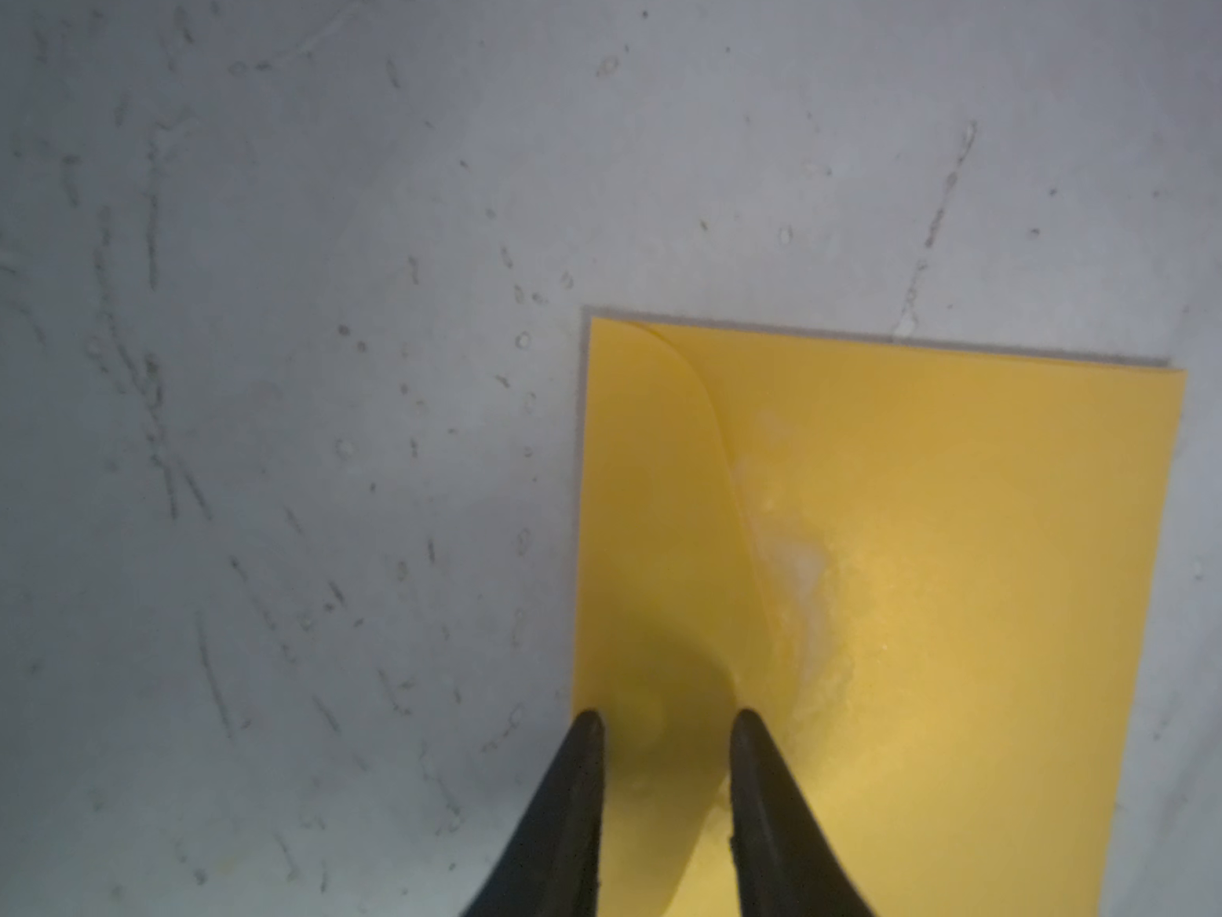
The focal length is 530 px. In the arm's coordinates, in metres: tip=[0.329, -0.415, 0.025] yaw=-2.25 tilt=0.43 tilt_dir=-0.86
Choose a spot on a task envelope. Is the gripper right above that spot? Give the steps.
Task envelope: at (951, 628)
Spot straight below the gripper: (672, 729)
Offset right in the picture: about 0.053 m
Offset up in the picture: about 0.017 m
Picture right, in the arm's axes = (cos(yaw), sin(yaw)) = (cos(-2.25), sin(-2.25)) = (-0.628, -0.778)
Picture up, in the arm's axes = (-sin(yaw), cos(yaw)) = (0.778, -0.628)
Move = offset right * picture right + offset up * picture up = 0.053 * (-0.628, -0.778) + 0.017 * (0.778, -0.628) = (-0.020, -0.052) m
Target = tip + move = (0.329, -0.415) + (-0.020, -0.052) = (0.309, -0.467) m
Distance to move = sqrt((-0.020)^2 + (-0.052)^2) = 0.056 m
Lined up (within 0.02 m)? 0.056 >= 0.02, so no
